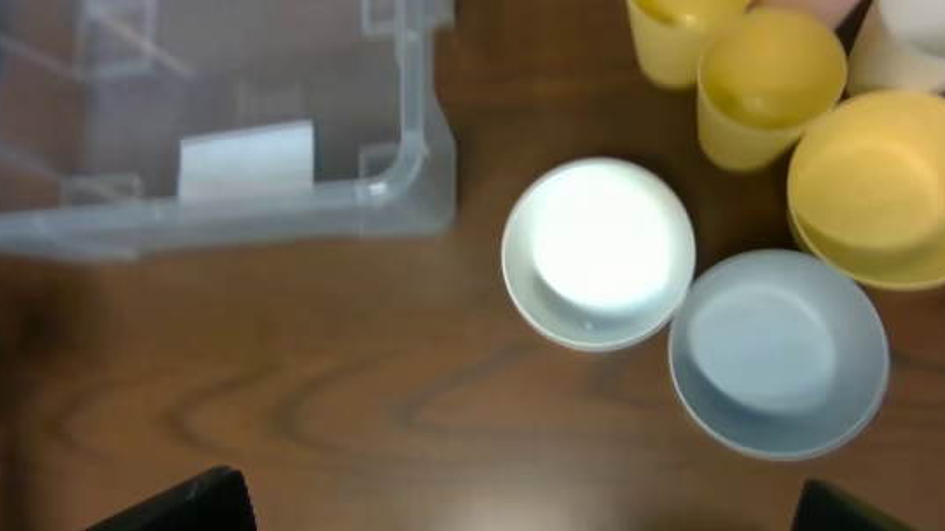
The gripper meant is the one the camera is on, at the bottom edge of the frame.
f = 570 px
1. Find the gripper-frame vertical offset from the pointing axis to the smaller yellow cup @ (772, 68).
Up by 6.4 cm
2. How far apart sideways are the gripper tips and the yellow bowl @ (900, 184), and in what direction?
Right by 24.9 cm
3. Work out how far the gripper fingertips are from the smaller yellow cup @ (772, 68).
32.7 cm
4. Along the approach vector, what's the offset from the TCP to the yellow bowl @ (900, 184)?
29.6 cm
